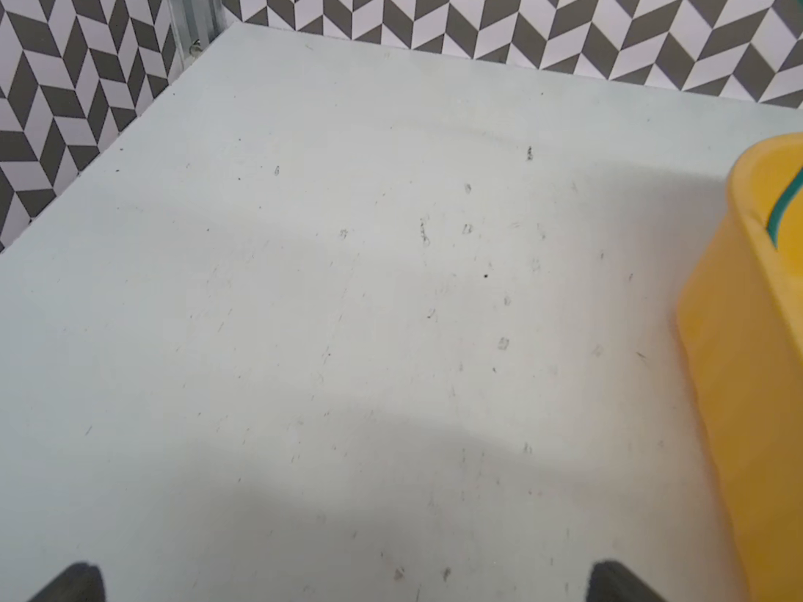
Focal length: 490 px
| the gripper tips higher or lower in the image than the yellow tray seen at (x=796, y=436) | lower |
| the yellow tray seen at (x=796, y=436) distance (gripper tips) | 16.5 centimeters |
